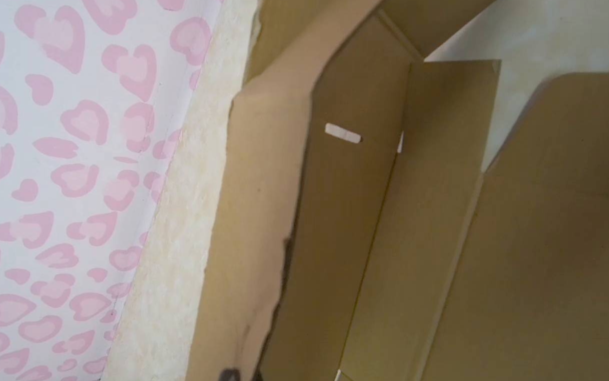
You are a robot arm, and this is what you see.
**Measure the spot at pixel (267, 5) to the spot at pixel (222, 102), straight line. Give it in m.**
0.319 meters.

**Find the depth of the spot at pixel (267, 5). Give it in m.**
0.103 meters.

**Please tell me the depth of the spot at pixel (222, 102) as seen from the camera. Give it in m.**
0.405 meters.

